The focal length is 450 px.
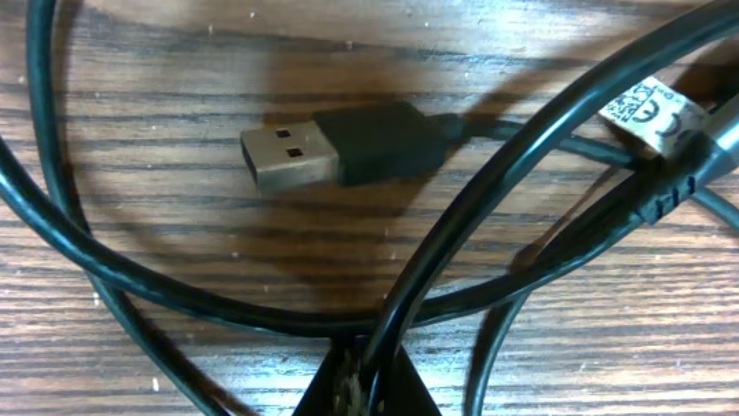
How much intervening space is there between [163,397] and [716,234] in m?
0.12

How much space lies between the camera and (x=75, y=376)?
96 mm

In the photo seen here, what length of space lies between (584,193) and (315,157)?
54 millimetres

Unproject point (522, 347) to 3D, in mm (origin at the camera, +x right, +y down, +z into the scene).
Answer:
(33, 31, 98)

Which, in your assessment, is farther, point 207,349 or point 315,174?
point 207,349

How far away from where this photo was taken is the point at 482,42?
79 mm

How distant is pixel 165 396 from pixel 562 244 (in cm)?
8.9

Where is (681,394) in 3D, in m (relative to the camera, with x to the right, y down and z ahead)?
(0.073, 0.044, 0.103)

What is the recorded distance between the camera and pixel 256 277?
9.1cm

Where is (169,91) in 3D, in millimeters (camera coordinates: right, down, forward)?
(-36, -21, 80)

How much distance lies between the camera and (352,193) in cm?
8.6

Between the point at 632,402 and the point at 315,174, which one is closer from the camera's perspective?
the point at 315,174

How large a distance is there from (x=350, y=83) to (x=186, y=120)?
0.100 feet

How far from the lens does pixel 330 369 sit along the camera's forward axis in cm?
7.6

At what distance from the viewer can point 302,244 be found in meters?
0.09

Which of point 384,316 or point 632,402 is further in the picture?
point 632,402

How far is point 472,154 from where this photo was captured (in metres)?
0.09

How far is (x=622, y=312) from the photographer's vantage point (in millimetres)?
96

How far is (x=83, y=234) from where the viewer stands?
2.97 inches

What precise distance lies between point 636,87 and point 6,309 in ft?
0.42
